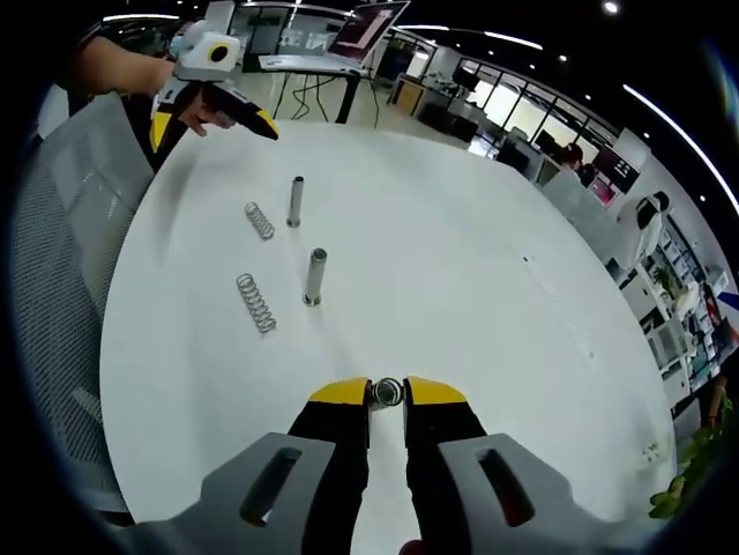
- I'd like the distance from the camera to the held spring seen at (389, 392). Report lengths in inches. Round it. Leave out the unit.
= 5
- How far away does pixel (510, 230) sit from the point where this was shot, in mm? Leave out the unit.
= 443
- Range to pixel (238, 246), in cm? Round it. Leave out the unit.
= 21
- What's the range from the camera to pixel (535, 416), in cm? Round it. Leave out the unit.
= 19
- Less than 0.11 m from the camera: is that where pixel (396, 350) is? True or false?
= false
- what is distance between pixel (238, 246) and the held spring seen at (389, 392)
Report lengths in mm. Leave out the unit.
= 197
